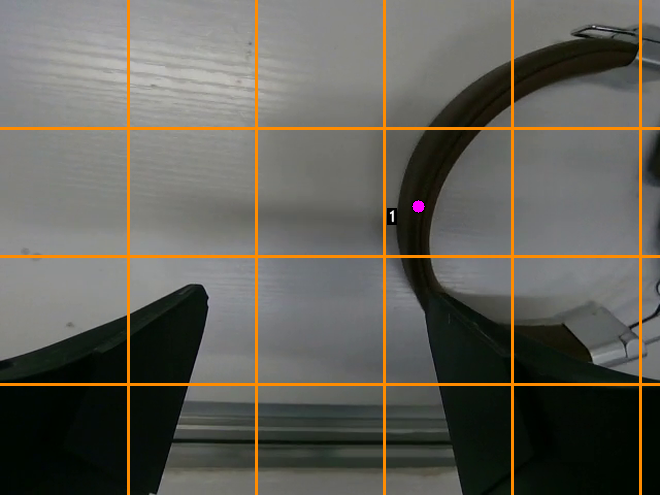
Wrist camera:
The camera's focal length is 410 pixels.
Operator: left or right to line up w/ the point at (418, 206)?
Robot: For alignment with the point at (418, 206), the direction of travel is right.
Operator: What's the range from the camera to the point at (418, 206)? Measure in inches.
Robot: The point at (418, 206) lies at roughly 7.0 inches from the camera.
